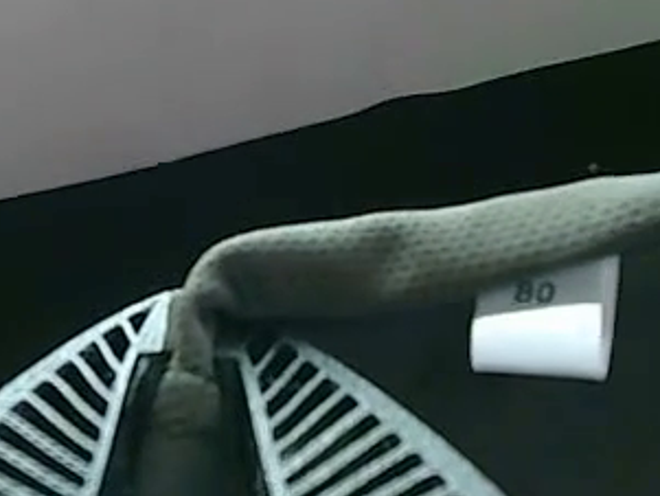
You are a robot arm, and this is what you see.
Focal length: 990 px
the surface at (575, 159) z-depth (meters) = 0.518
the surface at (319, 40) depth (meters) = 0.593
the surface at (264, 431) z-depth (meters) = 0.104
